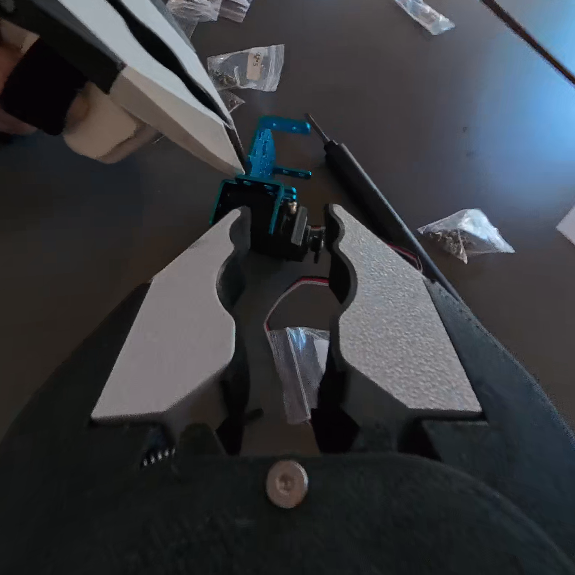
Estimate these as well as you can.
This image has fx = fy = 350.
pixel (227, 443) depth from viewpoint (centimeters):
17.2
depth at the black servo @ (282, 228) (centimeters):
15.8
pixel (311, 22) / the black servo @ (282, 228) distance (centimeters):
25.2
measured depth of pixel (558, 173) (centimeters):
29.1
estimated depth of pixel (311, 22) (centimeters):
28.7
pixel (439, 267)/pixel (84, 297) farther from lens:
pixel (439, 267)
